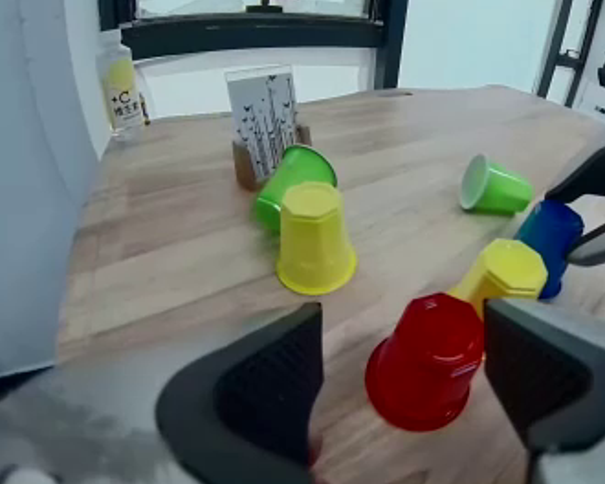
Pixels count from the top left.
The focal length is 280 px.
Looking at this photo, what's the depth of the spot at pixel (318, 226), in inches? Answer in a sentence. The spot at pixel (318, 226) appears at a camera distance of 8.3 in.
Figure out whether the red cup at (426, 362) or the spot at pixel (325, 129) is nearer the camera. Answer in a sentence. Looking at the spot at pixel (325, 129) and the red cup at (426, 362), what sits nearer the lens is the red cup at (426, 362).
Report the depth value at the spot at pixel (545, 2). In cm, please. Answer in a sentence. Seen from the camera, the spot at pixel (545, 2) lies at a depth of 86.6 cm.
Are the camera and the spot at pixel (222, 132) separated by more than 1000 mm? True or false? False.
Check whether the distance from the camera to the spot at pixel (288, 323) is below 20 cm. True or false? True.
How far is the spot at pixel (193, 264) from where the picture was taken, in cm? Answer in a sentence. The spot at pixel (193, 264) appears at a camera distance of 28.4 cm.
